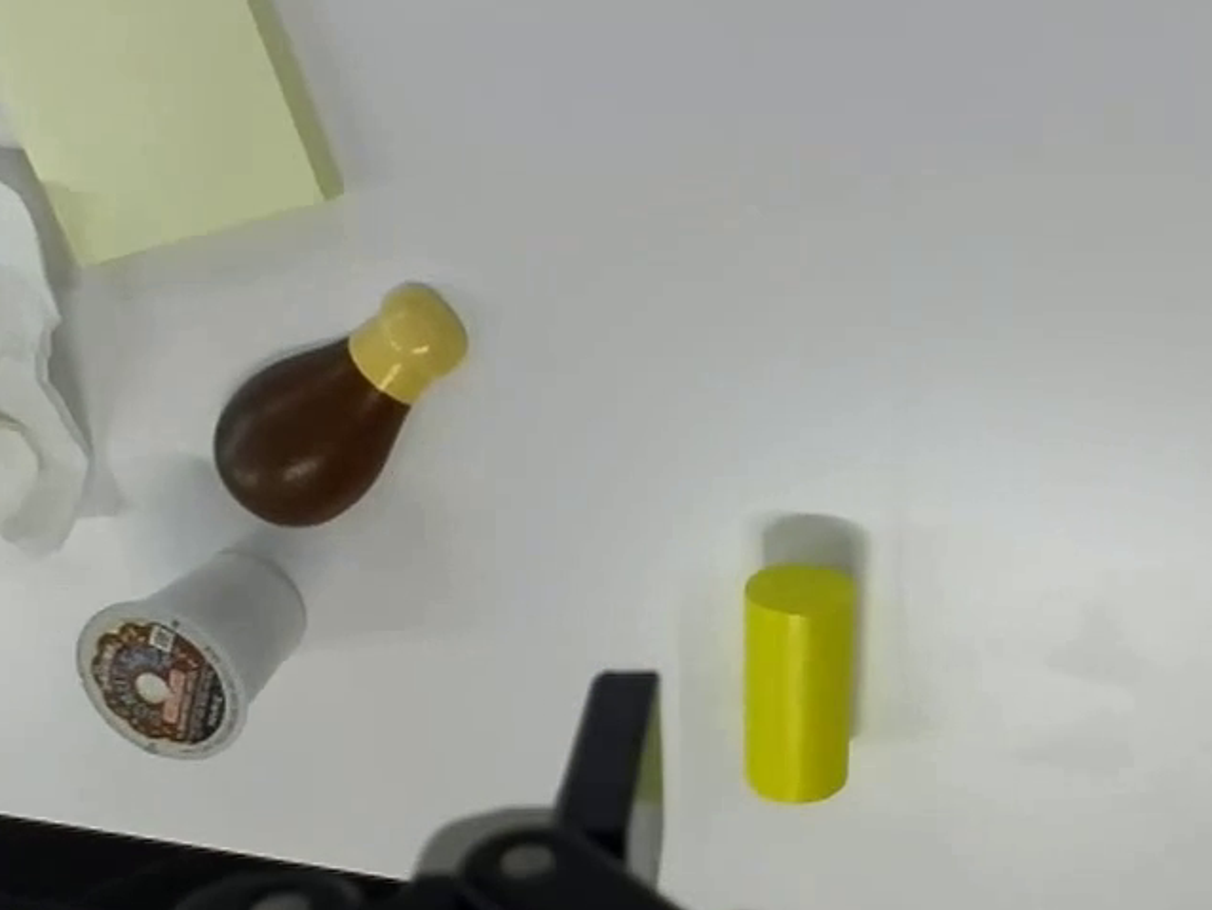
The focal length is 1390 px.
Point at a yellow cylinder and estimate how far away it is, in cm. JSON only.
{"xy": [798, 597], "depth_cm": 35.7}
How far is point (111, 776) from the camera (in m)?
0.457
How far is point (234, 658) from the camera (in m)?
0.376
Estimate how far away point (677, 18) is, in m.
0.321
